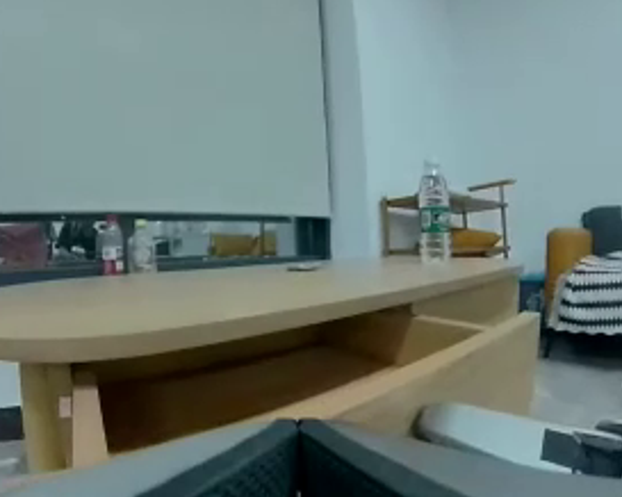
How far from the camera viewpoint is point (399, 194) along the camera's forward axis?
5.226 feet

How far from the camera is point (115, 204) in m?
1.029

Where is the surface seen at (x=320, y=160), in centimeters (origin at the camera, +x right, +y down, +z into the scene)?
(4.4, -41.0, 157.7)

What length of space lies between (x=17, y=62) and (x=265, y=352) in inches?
47.18

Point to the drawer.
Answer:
(408, 377)

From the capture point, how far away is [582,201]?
164.2 cm

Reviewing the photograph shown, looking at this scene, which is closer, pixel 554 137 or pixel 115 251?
pixel 115 251

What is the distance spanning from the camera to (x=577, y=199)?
1659 millimetres

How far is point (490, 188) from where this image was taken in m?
1.718

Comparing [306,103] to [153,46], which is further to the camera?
[306,103]

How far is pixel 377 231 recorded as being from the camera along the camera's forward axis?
1.495 meters

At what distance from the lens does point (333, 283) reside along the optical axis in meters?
0.428

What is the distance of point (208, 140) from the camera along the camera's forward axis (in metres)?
1.237

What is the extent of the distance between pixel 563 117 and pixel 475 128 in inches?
21.85

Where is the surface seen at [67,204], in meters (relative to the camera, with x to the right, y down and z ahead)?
(-0.763, -0.143, 0.936)

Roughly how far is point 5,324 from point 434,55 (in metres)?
2.271

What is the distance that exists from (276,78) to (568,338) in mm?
1796

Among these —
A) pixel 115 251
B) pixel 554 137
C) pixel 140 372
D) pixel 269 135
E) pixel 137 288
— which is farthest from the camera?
pixel 554 137
